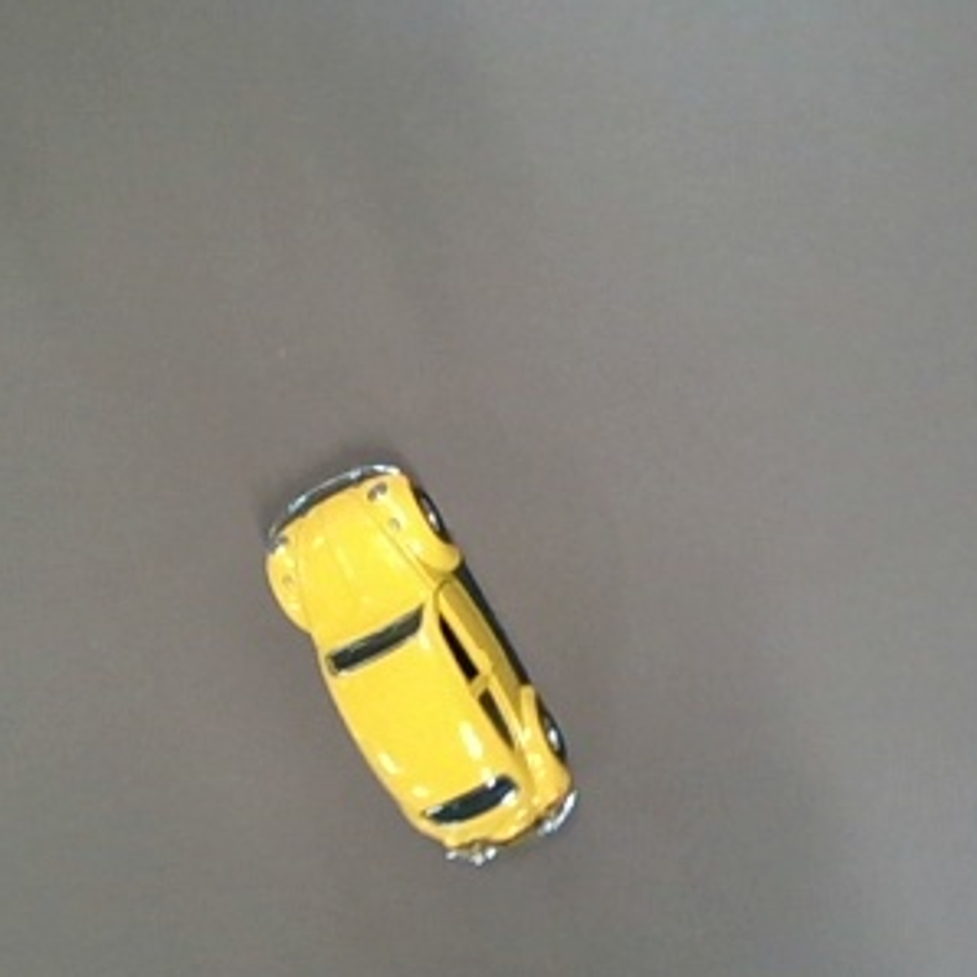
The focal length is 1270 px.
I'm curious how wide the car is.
4.8cm
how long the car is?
10.9cm
